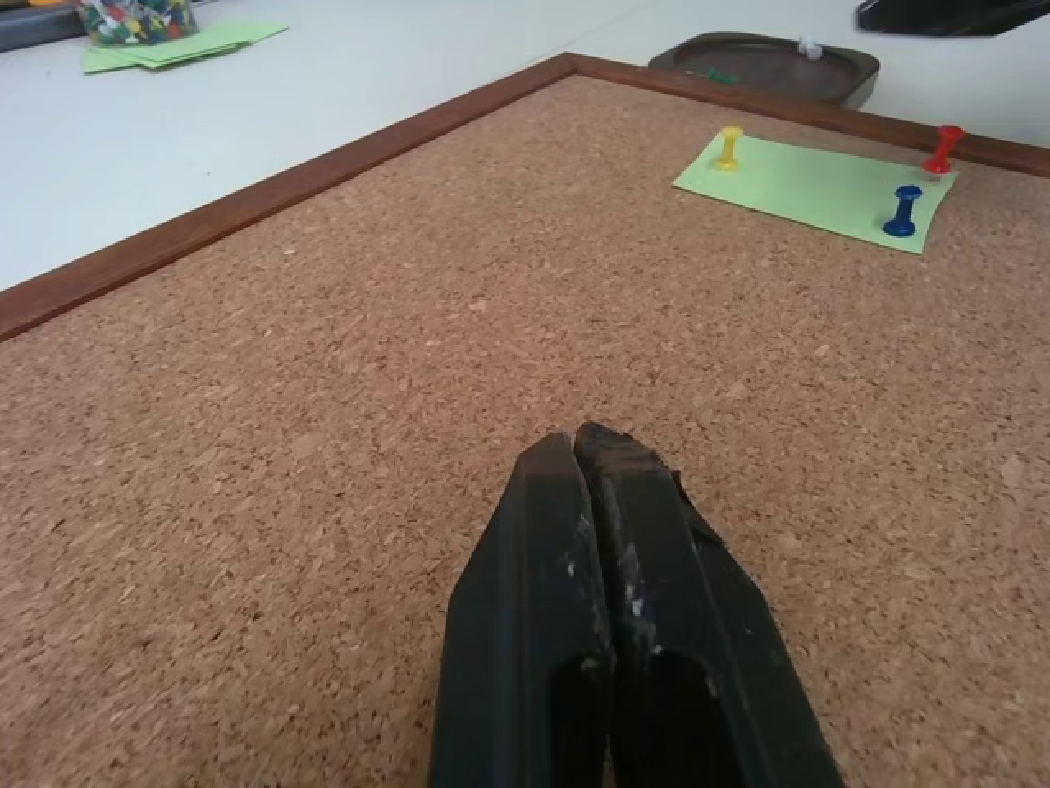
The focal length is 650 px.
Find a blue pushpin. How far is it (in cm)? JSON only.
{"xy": [903, 229], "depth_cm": 17.4}
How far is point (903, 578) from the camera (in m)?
0.100
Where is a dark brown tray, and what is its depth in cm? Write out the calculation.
Pixel: (760, 61)
Edges: (677, 46), (875, 83)
Size in the image = sqrt((875 - 677)**2 + (83 - 46)**2) = 201 px
True size ~ 9.2 cm
Distance = focal length * true size / size in the image = 650 * 9.2 / 201 = 29.8 cm
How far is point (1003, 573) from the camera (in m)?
0.100
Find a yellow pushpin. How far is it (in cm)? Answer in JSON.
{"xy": [730, 132], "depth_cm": 21.3}
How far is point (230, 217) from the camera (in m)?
0.187
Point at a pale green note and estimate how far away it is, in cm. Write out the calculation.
Pixel: (837, 192)
Edges: (689, 166), (934, 213)
Size in the image = sqrt((934 - 689)**2 + (213 - 166)**2) = 249 px
True size ~ 7.2 cm
Distance = focal length * true size / size in the image = 650 * 7.2 / 249 = 18.8 cm
